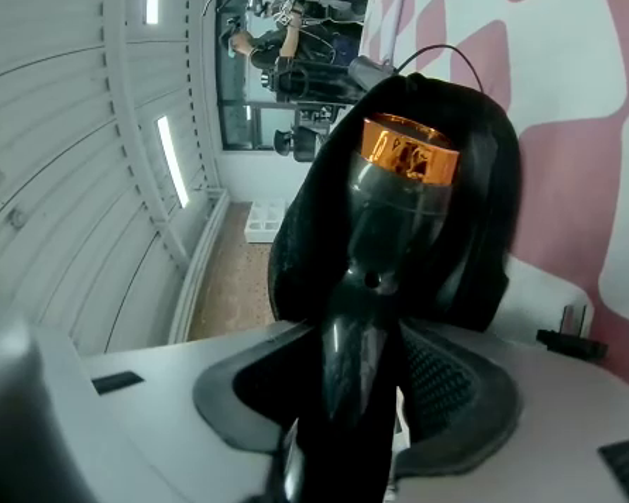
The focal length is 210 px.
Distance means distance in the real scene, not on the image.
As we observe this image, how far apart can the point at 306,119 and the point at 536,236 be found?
395.7cm

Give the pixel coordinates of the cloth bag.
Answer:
[497, 230]

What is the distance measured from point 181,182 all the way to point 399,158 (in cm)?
324.8

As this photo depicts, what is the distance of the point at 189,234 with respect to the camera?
3585 millimetres

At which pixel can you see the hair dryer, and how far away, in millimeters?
(397, 189), 76 millimeters

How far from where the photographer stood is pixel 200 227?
3.983 meters

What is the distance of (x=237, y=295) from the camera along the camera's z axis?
11.149ft

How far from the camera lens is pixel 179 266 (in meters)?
3.339

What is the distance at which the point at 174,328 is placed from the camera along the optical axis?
2.603 meters

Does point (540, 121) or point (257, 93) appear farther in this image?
point (257, 93)

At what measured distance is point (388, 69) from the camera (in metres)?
0.230

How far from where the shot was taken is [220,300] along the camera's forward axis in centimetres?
332.8

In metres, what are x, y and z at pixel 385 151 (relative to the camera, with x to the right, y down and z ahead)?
(0.027, -0.039, 0.075)

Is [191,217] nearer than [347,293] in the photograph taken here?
No

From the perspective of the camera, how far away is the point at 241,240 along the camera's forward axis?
407.8 cm

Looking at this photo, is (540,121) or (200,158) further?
(200,158)

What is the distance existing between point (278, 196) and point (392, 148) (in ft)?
15.201

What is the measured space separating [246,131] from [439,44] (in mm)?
4465

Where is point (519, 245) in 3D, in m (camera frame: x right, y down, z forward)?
(0.122, 0.002, 0.094)
